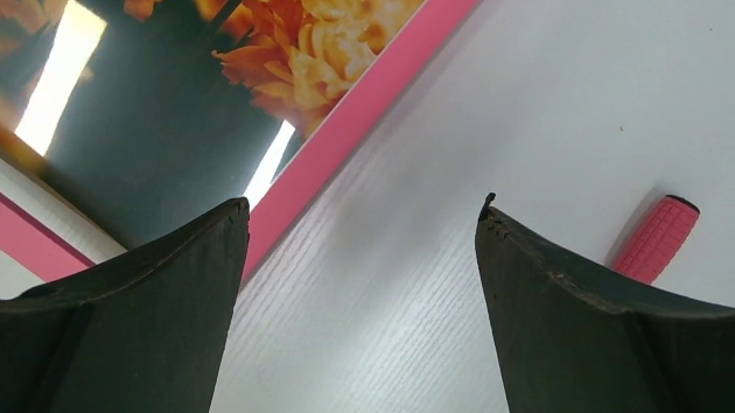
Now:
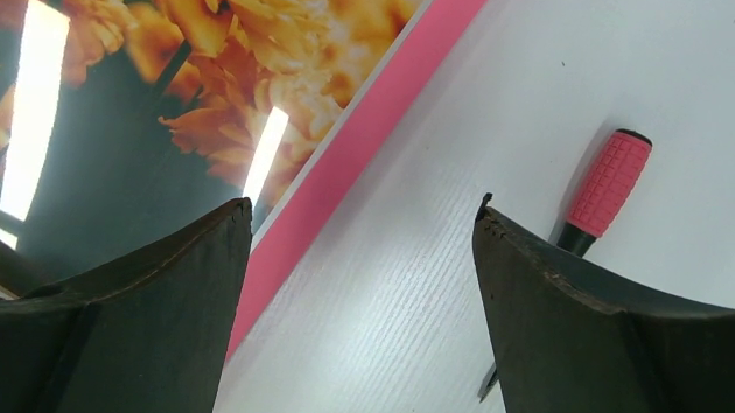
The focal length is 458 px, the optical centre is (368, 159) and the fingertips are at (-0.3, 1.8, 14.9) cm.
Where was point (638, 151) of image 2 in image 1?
[686, 217]
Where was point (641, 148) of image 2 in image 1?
[688, 215]
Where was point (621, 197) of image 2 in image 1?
[666, 257]
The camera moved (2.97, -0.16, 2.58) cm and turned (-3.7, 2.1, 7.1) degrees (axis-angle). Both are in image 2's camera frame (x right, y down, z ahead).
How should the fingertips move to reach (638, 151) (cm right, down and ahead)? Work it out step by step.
In image 1: (686, 217)
Lens distortion: small
Without the rotation = (686, 217) rotated by (3.7, -2.1, -7.1) degrees = (664, 149)
Parallax in x = 664 - 638 = 26 px
Pixels from centre = 664 - 368 = 296 px
Depth = (focal length * move right - pixels from centre * move ahead) / parallax = (458 * 2.97 - 296 * 2.58) / 26 = (1360.26 - 763.68) / 26 = 596.58 / 26 = 22.9 cm
Right of the camera ~ 13.7 cm
Down from the camera ~ -0.4 cm
Offset = (right, down, depth) - fingertips = (13.7, -0.4, 22.9) - (-0.3, 1.8, 14.9) = (14.0, -2.2, 8.0) cm
Between the fingers? no
